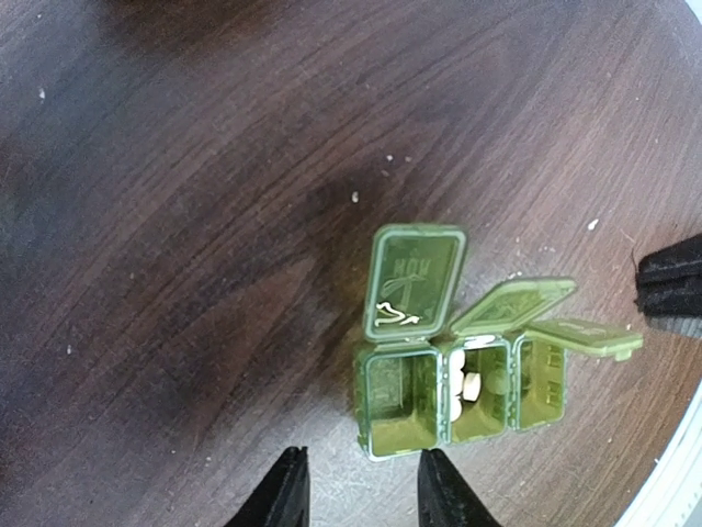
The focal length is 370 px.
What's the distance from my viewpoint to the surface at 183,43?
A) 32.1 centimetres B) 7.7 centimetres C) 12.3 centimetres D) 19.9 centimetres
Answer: C
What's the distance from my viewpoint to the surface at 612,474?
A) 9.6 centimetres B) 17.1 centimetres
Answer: B
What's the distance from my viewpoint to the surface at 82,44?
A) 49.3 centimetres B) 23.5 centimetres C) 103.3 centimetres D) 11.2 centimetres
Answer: D
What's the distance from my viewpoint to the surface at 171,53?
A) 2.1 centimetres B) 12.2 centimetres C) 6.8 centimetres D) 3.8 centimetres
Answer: B
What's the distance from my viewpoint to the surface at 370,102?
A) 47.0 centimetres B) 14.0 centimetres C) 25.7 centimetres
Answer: B
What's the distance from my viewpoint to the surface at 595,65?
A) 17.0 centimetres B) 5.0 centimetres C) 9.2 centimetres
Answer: A
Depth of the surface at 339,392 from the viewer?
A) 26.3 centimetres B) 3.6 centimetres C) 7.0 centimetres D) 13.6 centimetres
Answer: D
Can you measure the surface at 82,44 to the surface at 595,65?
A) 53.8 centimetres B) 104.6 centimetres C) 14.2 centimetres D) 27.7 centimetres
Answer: D
